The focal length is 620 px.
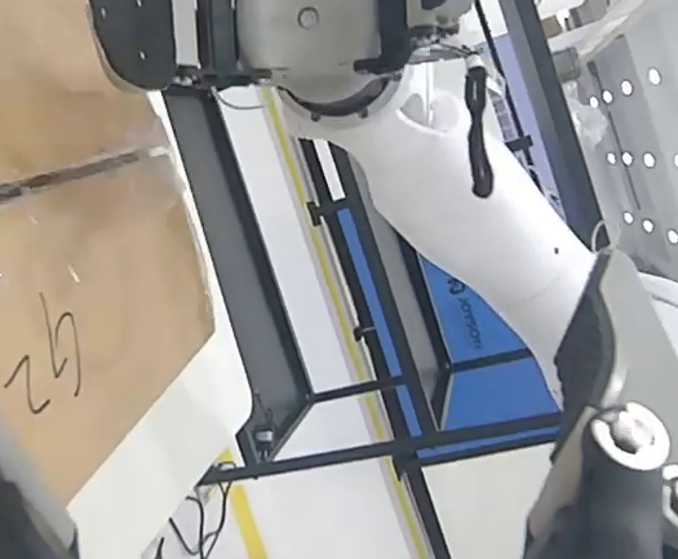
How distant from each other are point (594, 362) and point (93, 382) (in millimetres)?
216

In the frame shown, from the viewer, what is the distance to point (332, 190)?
129.42 inches

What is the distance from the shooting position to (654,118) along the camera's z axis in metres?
5.31

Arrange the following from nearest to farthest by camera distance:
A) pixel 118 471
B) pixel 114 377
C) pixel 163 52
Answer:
pixel 163 52
pixel 114 377
pixel 118 471

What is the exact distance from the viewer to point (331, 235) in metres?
3.31

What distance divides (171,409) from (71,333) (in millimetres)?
389

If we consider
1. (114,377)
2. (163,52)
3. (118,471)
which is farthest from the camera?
(118,471)

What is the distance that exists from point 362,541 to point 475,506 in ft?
2.79

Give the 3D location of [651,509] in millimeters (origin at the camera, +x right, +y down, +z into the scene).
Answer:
(36, 26, 74)

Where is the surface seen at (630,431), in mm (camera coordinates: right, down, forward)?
(36, 19, 80)

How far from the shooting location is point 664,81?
5116mm

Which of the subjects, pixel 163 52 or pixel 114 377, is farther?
pixel 114 377

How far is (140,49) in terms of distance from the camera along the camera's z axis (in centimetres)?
20.4

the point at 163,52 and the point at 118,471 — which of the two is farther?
the point at 118,471

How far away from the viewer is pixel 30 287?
22.9 cm

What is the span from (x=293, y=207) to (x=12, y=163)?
2.97 metres

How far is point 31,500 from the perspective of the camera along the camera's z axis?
7.4 cm

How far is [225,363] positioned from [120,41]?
0.59 meters

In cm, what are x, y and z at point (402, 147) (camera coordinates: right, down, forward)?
(3.7, -7.8, 36.4)

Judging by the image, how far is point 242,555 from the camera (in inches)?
72.21

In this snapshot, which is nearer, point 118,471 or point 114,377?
point 114,377

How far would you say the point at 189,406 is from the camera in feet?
2.13

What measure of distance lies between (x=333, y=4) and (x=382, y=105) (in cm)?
10.5
